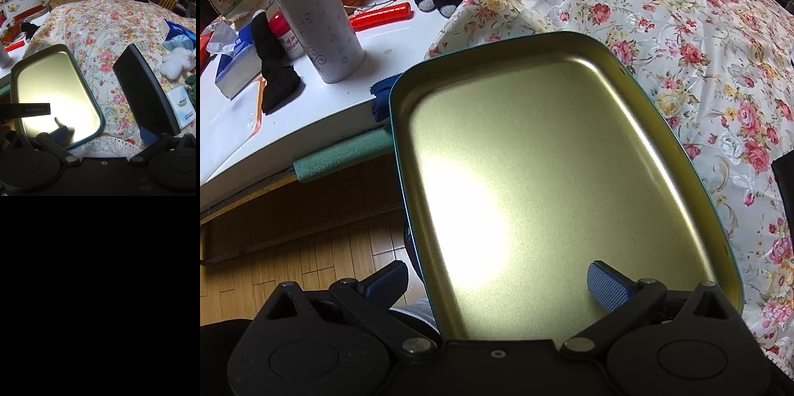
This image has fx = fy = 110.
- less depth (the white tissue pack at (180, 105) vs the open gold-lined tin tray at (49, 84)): The white tissue pack
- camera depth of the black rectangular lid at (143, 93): 0.163 m
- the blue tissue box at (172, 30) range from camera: 0.231 m
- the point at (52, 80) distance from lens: 0.287 m
